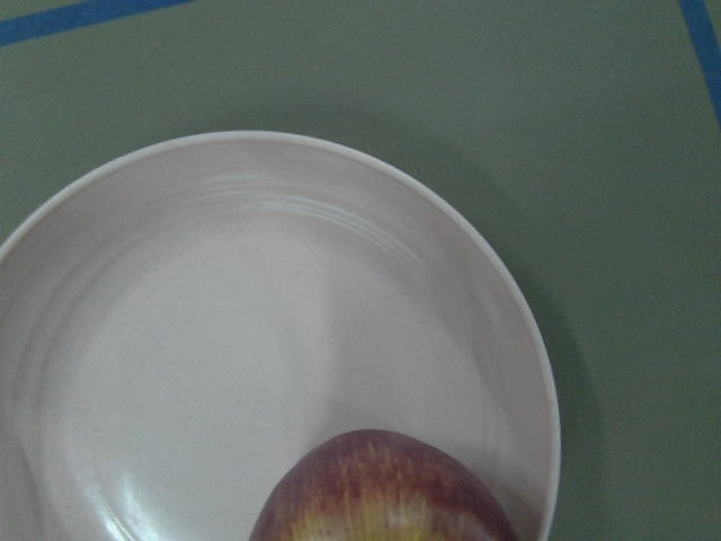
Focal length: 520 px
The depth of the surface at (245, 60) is 7.8 inches.
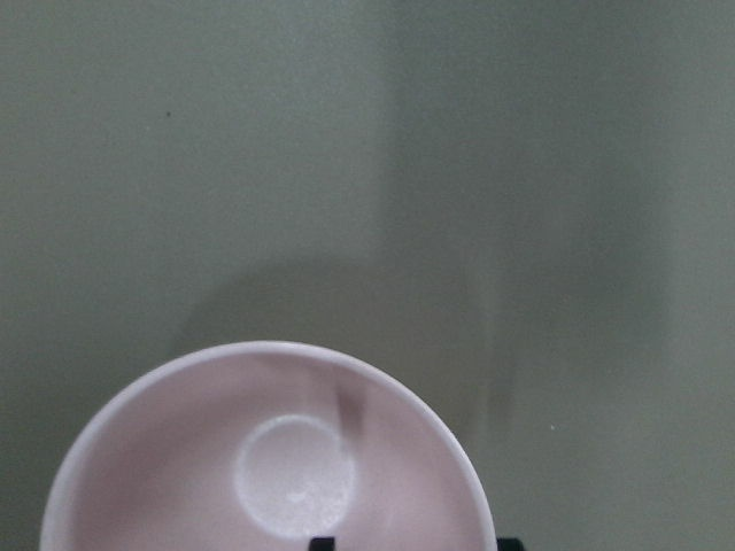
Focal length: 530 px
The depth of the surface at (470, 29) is 7.5 inches.
